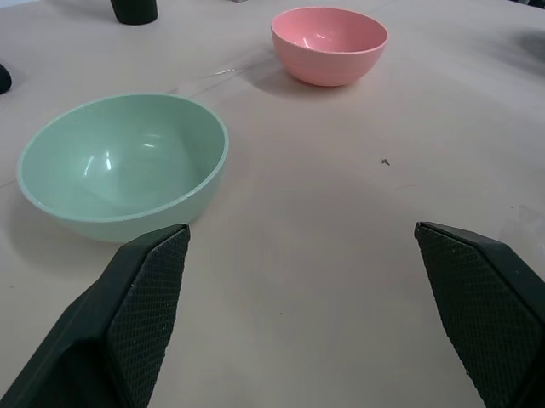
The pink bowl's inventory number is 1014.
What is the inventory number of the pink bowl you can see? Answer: 1014
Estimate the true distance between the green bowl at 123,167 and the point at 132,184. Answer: 0.021 m
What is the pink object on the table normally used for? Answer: It is a bowl, normally used for holding food.
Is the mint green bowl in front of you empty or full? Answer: The mint green bowl looks empty.
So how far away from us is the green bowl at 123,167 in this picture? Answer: 0.280 m
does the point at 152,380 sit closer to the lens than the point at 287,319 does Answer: yes
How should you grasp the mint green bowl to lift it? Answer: Pinch its rim gently and keep it level.
